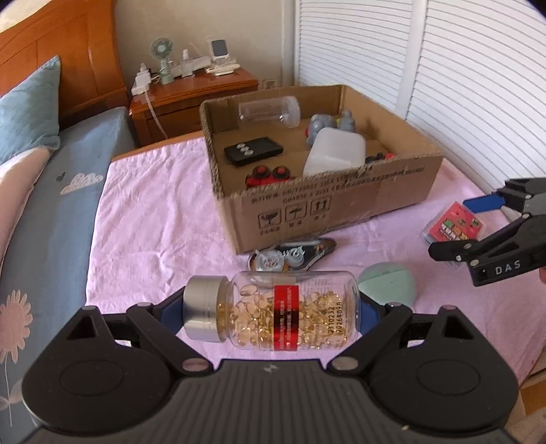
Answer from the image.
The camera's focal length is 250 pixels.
nearer of the point at <155, 193> and the point at <375, 189>: the point at <375, 189>
nearer of the point at <160, 335> and the point at <98, 396>: the point at <98, 396>
nearer of the point at <122, 255> and the point at <328, 301>: the point at <328, 301>
the point at <375, 189>–the point at <155, 193> distance: 27.0 centimetres
